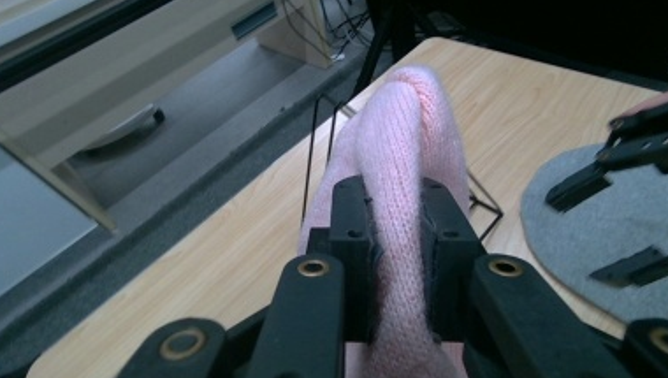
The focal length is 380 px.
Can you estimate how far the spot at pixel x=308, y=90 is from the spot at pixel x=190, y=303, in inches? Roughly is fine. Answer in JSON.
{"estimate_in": 55}
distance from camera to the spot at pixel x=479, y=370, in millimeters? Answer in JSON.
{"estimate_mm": 67}
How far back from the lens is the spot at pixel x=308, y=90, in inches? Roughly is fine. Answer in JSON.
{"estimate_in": 68}
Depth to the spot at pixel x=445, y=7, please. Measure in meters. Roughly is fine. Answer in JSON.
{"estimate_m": 1.59}
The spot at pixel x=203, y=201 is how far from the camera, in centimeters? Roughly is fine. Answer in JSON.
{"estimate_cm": 143}
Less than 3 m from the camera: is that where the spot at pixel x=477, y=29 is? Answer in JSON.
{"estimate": true}
